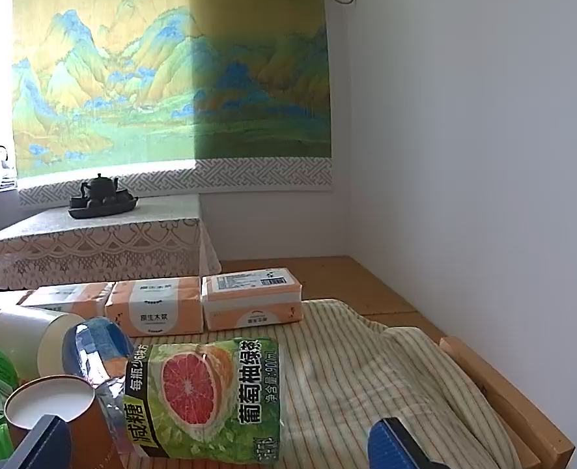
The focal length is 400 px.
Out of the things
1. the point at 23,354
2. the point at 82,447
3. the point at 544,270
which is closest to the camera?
the point at 82,447

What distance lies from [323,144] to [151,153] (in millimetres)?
791

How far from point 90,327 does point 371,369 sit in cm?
26.5

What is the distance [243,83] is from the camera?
1.747m

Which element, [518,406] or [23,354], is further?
[518,406]

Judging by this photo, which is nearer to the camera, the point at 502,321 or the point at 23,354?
the point at 23,354

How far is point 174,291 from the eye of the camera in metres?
0.461

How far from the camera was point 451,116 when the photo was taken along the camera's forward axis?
3.677ft

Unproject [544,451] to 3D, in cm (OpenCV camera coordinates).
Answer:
(24.9, 17.9, 27.8)

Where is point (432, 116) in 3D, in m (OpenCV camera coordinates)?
(0.473, -0.393, 1.220)

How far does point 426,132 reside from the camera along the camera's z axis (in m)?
1.267

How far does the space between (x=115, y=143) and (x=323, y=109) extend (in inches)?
37.93

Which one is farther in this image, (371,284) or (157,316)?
(371,284)

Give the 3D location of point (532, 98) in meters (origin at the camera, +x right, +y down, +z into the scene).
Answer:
(0.583, -0.344, 0.787)

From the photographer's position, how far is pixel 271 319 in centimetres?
46.4

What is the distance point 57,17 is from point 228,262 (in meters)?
1.468

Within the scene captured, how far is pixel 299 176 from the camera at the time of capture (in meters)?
1.892

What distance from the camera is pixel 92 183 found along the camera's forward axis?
1.274m

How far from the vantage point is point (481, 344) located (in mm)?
1010

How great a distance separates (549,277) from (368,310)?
685 millimetres

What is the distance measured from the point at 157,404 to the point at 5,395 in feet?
0.402

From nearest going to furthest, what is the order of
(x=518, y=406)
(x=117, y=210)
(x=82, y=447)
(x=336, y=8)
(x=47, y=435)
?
(x=47, y=435) → (x=82, y=447) → (x=518, y=406) → (x=117, y=210) → (x=336, y=8)

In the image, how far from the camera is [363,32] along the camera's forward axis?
1608 millimetres
